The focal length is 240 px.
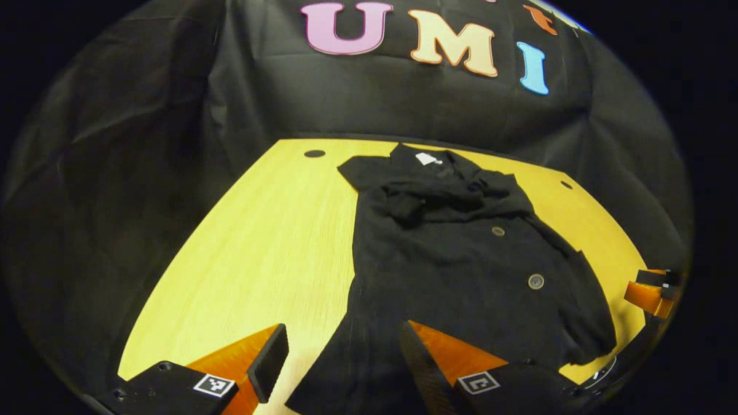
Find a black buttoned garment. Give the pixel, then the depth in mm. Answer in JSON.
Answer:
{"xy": [460, 269], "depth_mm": 245}

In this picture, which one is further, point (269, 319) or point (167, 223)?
point (167, 223)

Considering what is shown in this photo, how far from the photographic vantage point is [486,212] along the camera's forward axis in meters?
0.333

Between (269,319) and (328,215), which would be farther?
(328,215)

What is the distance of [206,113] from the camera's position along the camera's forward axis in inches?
23.56

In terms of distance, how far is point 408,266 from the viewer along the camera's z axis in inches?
9.62

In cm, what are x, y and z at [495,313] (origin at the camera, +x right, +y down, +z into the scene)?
(14.0, 12.2, 19.6)

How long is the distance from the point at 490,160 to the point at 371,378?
70.5cm

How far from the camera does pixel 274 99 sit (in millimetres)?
698

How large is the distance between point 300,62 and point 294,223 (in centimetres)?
68.2

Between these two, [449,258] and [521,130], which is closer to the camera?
[449,258]

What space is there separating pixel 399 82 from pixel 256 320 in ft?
2.703

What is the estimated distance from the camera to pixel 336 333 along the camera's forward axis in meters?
0.172

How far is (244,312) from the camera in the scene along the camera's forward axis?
0.576 ft

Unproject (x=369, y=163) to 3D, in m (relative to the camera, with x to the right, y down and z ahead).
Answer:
(0.003, -0.104, 0.470)

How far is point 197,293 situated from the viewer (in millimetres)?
180

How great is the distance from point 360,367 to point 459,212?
270 millimetres

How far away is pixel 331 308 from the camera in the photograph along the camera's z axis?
19.7 cm

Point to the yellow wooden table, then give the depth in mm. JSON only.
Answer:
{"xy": [257, 253], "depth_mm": 246}
